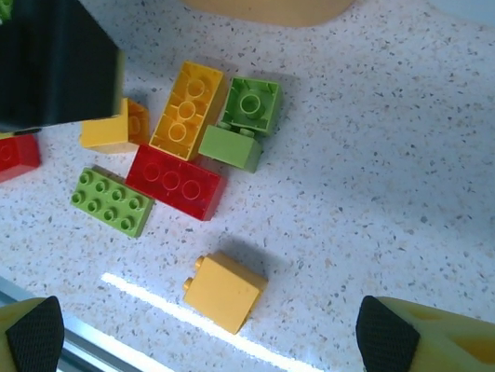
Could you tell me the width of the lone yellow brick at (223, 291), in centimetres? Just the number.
3.9

